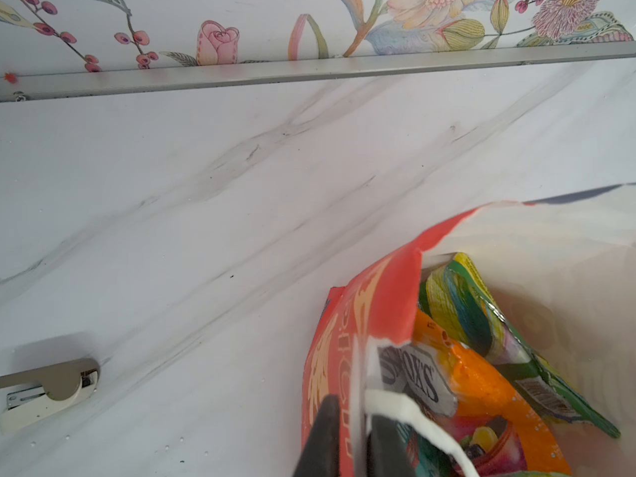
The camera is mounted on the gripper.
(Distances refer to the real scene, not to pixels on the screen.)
### Checking: how far is point column 471, row 7 from point column 239, row 444?
Approximately 49.9 centimeters.

### Give the depth of point column 273, row 426 relative to the camera.
About 30.6 centimeters.

### How far is point column 623, row 98 located from point column 33, row 127?
Roughly 70.0 centimeters in a straight line.

### What's the 3D distance point column 147, row 100 to point column 273, row 426?
The distance is about 33.8 centimeters.

